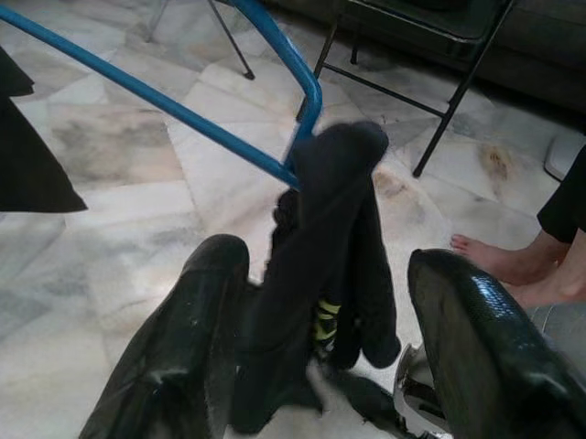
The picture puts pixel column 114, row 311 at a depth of 83.5 cm.
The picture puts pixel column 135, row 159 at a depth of 107.8 cm.
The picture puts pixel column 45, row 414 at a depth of 71.1 cm.
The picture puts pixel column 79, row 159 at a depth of 105.6 cm.
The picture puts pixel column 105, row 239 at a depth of 93.0 cm.
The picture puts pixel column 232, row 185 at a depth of 106.6 cm.
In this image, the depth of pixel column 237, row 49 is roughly 127.7 cm.
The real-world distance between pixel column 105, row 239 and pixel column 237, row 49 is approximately 77.4 cm.
